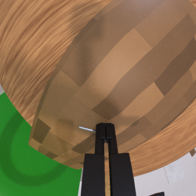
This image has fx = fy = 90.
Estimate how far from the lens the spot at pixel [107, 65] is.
103 mm.
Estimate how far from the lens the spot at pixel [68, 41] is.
92 mm.
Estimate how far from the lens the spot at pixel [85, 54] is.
98 mm.
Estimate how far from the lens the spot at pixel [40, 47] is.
94 mm.
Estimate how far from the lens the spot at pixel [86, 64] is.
104 mm.
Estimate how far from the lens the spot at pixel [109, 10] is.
69 mm.
